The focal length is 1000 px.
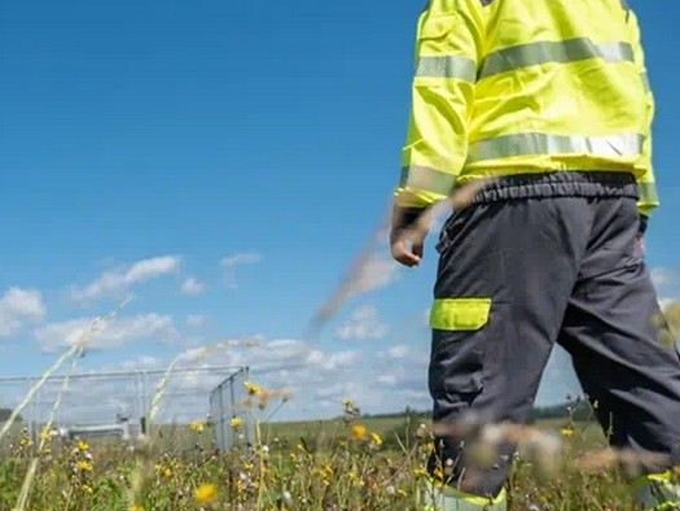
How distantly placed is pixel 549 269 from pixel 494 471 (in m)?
0.60

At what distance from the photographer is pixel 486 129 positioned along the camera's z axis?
3045 millimetres

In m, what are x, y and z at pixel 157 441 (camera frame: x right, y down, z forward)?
(-0.24, 0.24, 1.29)

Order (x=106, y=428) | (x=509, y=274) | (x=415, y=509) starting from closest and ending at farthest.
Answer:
(x=415, y=509) < (x=509, y=274) < (x=106, y=428)

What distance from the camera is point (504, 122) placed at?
3.01 metres

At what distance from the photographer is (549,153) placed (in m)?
2.95

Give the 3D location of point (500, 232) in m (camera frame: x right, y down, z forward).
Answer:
(0.47, -0.07, 2.94)

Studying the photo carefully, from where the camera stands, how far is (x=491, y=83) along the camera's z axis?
3.11 meters

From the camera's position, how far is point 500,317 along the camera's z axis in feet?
9.57

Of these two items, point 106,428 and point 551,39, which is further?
point 106,428

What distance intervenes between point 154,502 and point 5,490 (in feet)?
7.60

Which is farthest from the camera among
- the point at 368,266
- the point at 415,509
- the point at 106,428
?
the point at 106,428

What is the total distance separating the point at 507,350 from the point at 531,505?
79cm

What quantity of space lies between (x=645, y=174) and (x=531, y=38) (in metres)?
0.62

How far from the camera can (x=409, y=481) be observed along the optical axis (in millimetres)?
3093

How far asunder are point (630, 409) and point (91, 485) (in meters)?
1.99

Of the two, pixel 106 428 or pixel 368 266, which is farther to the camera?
pixel 106 428

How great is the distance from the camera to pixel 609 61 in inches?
125

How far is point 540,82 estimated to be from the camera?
3037mm

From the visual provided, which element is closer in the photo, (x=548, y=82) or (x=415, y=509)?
(x=415, y=509)

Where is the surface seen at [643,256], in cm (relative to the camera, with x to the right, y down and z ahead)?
(96, 0, 323)

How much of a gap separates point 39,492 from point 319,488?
1.84 meters

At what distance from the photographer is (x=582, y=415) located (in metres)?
3.34
